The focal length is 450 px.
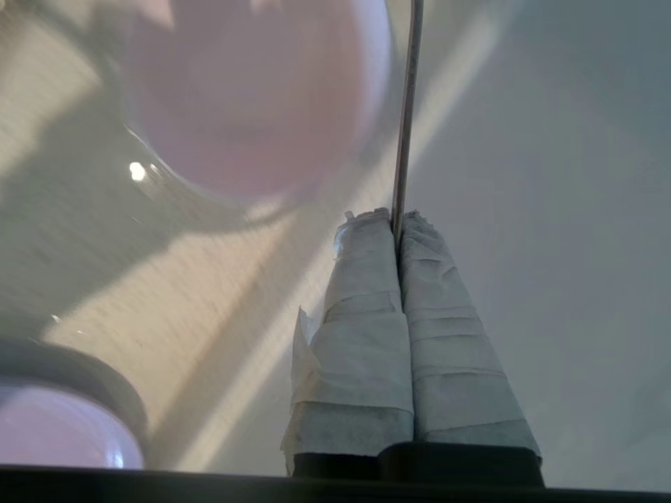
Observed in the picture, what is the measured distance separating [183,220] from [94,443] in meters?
0.13

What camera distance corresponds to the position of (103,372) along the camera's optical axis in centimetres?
25.9

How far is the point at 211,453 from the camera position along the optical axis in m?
0.30

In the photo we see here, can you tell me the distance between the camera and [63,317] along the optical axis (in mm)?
238

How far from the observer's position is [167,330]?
0.889ft

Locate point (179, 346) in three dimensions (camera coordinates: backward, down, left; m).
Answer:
(-0.279, 0.059, 0.096)

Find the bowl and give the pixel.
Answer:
(256,90)

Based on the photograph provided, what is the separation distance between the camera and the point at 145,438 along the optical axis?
0.28m

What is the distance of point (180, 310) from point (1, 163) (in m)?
0.12

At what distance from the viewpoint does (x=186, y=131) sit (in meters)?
0.24

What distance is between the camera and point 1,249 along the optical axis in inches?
8.50

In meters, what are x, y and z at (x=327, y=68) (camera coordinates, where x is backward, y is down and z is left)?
(-0.251, -0.102, 0.004)

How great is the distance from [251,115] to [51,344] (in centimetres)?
16.1

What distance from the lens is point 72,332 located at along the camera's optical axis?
243 mm

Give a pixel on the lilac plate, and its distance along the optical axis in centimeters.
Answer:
(5, 433), 24.4 centimeters

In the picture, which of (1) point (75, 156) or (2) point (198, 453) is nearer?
(1) point (75, 156)

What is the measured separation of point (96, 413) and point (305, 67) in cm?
21.6

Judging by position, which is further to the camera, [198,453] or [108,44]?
[198,453]
